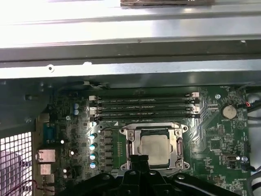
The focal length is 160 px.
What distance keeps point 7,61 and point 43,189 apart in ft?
0.665

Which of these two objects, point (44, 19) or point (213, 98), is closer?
point (213, 98)

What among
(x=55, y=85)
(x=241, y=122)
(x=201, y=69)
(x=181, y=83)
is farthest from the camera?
(x=241, y=122)

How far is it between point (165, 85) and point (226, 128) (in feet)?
0.374

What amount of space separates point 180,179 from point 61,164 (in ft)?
0.650

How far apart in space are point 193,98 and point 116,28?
17.3 cm

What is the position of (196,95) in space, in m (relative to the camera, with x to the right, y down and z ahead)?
(0.094, -0.006, 0.227)

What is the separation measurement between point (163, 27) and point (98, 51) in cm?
21.6

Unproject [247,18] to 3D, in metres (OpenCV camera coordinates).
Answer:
(0.204, -0.140, 0.276)

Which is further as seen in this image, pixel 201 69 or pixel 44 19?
pixel 44 19

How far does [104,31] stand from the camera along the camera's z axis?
276mm

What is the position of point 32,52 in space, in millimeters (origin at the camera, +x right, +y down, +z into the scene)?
(-59, -29, 97)

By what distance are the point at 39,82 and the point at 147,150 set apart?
6.47 inches

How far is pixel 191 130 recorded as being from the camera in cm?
24.2

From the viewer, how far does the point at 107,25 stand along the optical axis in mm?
277

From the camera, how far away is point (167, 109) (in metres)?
0.242

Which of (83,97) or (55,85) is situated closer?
(55,85)

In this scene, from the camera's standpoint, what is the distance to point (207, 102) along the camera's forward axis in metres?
0.244

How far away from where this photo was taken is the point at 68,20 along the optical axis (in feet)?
0.912

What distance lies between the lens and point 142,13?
27.7cm

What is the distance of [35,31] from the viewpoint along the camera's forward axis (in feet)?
0.906

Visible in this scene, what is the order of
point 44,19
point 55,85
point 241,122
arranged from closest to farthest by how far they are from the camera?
1. point 55,85
2. point 241,122
3. point 44,19

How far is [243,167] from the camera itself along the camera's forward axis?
0.238 meters
